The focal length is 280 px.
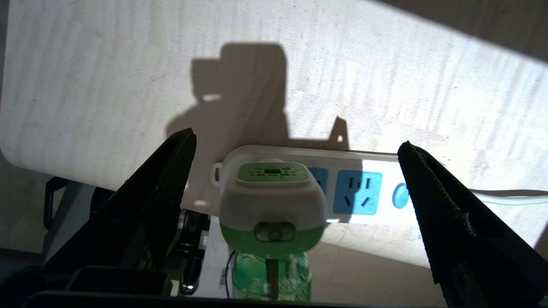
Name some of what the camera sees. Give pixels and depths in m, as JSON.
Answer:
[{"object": "white power strip", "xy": [385, 162], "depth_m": 0.212}]

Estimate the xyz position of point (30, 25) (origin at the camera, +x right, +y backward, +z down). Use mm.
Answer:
(-177, -203, -96)

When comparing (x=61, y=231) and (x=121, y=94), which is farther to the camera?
(x=61, y=231)

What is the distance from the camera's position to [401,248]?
253mm

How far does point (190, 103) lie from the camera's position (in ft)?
0.72

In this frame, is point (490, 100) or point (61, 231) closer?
point (490, 100)

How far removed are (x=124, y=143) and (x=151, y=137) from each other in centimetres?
2.3

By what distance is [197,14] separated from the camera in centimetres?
20.3

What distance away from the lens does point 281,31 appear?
21.0cm

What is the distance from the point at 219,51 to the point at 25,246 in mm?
1123

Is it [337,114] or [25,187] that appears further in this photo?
[25,187]

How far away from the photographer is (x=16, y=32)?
0.670 ft

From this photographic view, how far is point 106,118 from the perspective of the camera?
0.22m

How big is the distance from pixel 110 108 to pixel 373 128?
211mm

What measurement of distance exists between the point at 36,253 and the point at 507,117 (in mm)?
1255

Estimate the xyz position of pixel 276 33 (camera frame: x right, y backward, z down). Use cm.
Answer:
(0.2, -21.0, -9.3)

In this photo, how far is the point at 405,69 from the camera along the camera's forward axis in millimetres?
222

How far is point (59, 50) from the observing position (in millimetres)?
207
